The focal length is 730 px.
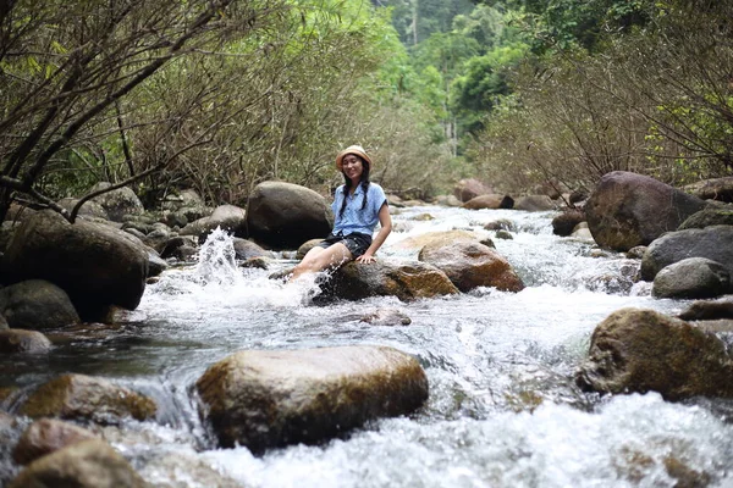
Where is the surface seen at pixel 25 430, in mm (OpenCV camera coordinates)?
(-1580, 862, 3365)

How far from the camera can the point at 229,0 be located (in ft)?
14.6

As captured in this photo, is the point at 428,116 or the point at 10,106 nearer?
the point at 10,106

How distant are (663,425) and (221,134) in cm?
1120

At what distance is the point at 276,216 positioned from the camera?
460 inches

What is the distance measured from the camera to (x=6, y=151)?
6.34 meters

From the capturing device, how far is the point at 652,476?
145 inches

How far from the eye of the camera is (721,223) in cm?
884

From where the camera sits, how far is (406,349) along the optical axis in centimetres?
511

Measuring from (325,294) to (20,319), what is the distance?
292 cm

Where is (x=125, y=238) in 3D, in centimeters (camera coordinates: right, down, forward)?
(-215, -5, 650)

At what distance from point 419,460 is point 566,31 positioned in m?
18.2

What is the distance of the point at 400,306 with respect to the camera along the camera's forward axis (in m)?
7.08

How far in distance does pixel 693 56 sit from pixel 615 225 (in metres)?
3.06

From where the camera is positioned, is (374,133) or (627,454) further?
(374,133)

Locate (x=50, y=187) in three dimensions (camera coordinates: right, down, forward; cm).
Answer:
(-534, -96, 1229)

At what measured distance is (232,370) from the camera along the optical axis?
12.9 feet

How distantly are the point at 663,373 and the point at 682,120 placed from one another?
242 inches

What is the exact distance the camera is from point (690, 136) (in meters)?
9.16

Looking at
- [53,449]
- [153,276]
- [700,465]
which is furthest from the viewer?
[153,276]

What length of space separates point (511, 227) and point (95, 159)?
314 inches

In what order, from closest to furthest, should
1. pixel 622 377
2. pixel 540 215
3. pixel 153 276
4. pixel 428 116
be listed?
pixel 622 377, pixel 153 276, pixel 540 215, pixel 428 116

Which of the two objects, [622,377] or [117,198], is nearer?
[622,377]
